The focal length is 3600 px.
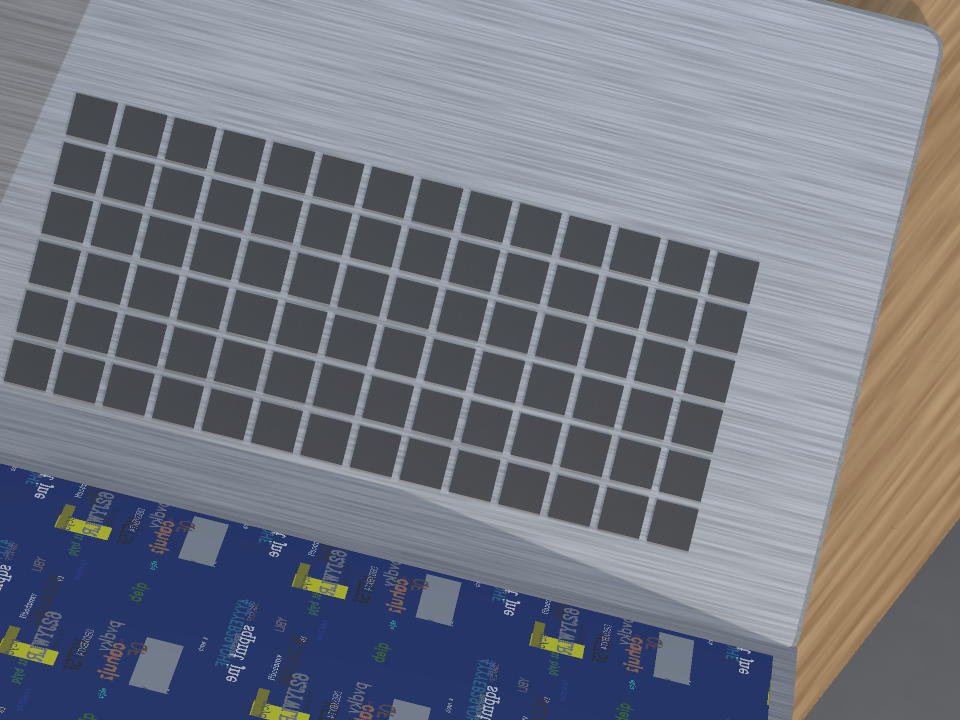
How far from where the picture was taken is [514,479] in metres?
1.340

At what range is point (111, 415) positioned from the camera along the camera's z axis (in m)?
1.341

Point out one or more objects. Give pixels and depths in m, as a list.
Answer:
- laptop (434,349): 1.341 m

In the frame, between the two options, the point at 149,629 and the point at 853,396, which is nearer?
the point at 149,629

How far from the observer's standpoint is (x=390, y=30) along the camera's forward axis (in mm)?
1346

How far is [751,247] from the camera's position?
134.3cm

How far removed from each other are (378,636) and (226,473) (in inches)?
3.92

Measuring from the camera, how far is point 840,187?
1.344 m

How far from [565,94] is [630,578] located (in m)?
0.182

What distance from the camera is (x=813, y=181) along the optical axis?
134.4cm

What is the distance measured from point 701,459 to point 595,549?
0.170ft

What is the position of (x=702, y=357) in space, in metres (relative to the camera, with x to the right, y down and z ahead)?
(0.083, -0.001, 1.341)

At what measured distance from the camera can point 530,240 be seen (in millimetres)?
1342

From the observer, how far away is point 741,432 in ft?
4.400

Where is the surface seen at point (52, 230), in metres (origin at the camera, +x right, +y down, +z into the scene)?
(-0.160, -0.048, 1.342)

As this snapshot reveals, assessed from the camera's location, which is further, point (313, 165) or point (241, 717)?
point (313, 165)

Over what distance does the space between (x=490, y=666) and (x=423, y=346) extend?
131 mm

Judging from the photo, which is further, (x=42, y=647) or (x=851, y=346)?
(x=851, y=346)
